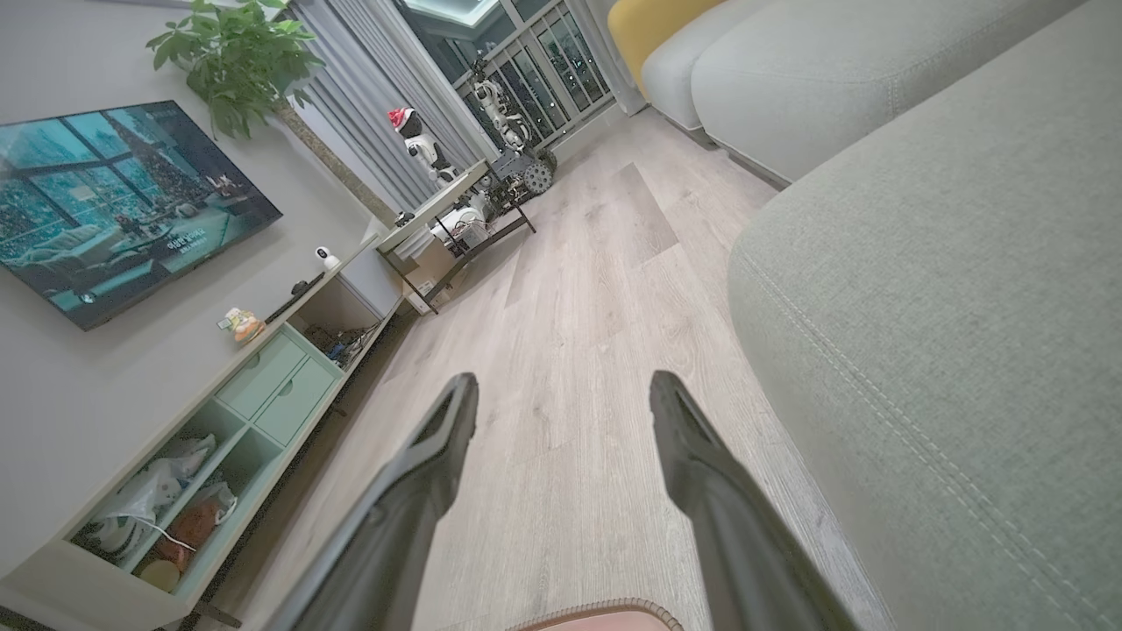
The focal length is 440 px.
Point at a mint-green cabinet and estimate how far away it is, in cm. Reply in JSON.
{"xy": [263, 390], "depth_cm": 156.0}
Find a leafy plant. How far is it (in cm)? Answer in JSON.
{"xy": [233, 53], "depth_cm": 261.9}
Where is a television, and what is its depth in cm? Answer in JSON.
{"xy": [123, 202], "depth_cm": 174.3}
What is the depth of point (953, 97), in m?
0.388
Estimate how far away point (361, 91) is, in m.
3.394
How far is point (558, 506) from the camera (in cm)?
80.5
